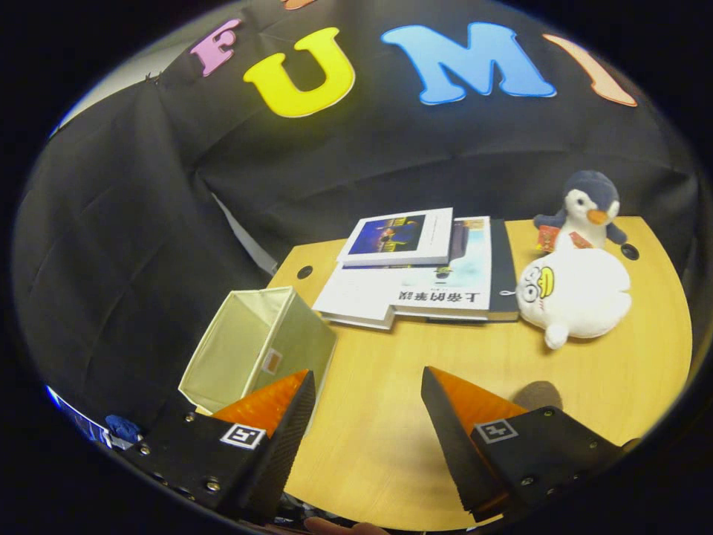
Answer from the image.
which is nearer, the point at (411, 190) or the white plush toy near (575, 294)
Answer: That's the white plush toy near (575, 294).
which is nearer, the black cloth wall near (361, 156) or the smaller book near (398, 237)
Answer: That's the smaller book.
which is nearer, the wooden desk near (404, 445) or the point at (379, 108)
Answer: That's the wooden desk near (404, 445).
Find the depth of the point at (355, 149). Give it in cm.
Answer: 60.2 cm.
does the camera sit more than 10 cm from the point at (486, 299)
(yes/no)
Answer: Yes
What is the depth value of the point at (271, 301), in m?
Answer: Looks like 0.434 m.
